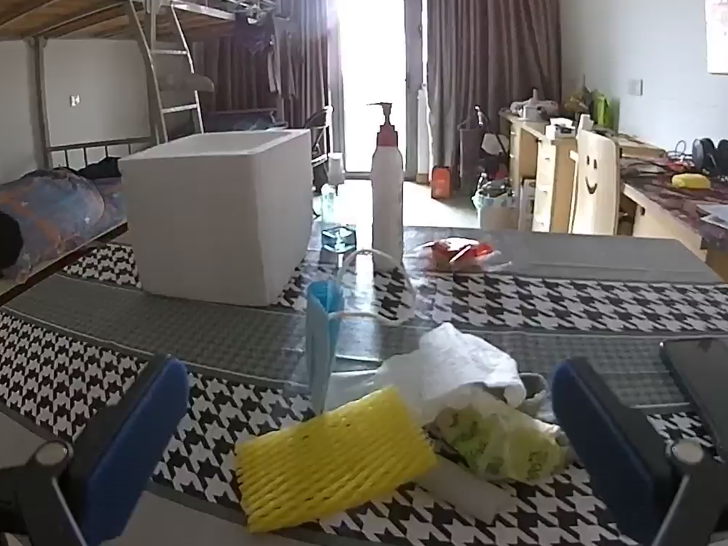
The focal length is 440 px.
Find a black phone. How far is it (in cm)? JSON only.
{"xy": [712, 361], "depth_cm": 28.1}
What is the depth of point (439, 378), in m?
0.26
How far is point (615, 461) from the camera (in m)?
0.07
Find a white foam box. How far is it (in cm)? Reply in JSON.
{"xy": [219, 209], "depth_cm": 40.2}
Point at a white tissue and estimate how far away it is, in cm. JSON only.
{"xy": [438, 377], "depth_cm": 26.0}
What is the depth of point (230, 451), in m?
0.25
